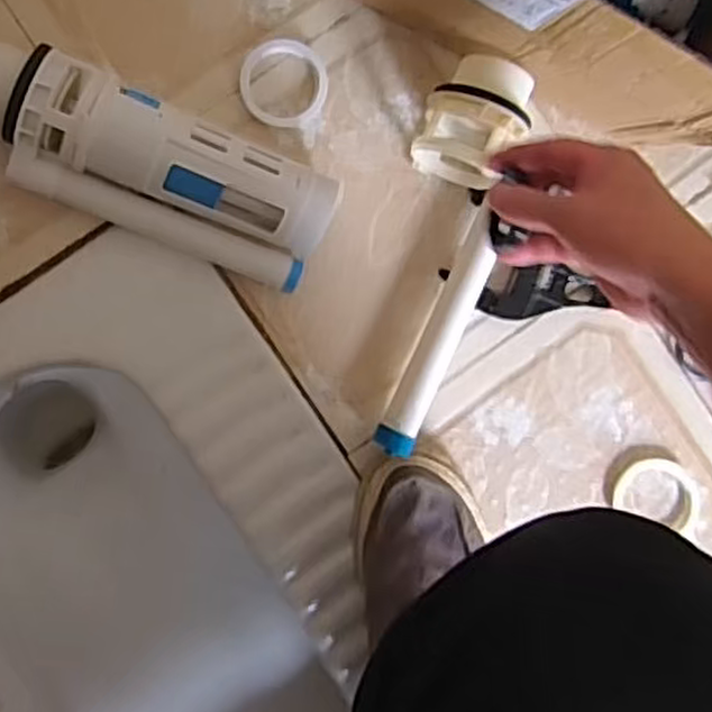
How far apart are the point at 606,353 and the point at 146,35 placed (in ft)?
1.549

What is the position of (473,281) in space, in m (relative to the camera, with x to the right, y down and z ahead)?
(0.091, -0.064, 0.654)

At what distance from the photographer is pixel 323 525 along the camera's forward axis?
68.0 centimetres

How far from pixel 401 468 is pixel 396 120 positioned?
11.13 inches

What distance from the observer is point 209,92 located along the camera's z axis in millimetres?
610

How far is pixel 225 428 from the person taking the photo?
0.656m

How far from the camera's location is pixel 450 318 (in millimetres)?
655

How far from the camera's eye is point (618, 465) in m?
0.741

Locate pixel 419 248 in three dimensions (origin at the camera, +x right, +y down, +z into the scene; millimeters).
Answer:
(51, -93, 676)

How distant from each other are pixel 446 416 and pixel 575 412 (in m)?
0.112

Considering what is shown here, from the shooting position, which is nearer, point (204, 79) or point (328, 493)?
point (204, 79)

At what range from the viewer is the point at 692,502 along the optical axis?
2.485ft

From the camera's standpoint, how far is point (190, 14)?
59.5cm

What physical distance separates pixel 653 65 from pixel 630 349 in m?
0.269

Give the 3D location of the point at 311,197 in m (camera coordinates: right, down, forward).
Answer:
(-0.034, -0.120, 0.581)

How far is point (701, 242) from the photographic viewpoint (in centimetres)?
43.8

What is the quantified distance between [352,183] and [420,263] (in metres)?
0.089

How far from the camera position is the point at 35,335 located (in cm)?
61.3

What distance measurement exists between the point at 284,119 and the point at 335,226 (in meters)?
0.098
